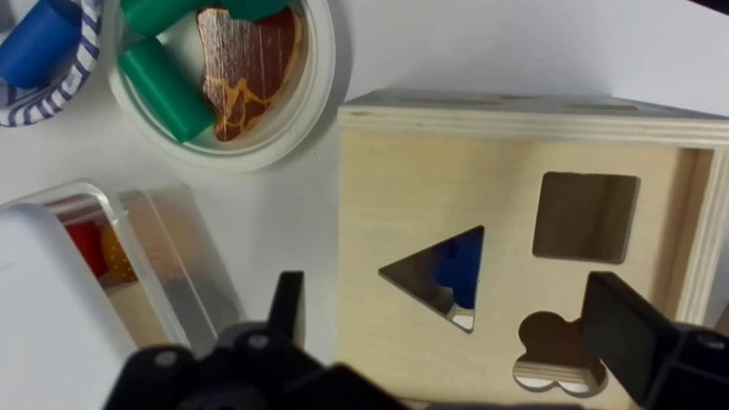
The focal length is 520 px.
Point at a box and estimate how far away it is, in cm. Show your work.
Pixel: (514, 190)
Edges: (339, 235), (715, 265)
Size in pixels = sqrt((715 - 339)^2 + (265 - 235)^2) = 377 px
Physical size: about 14.2 cm
Distance = focal length * physical size / size in pixels = 520 * 14.2 / 377 = 19.6 cm
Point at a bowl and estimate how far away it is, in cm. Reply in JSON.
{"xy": [0, 104], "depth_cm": 33.8}
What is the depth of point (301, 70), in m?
0.32
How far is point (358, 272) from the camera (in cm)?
22.2
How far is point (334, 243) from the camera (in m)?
0.36
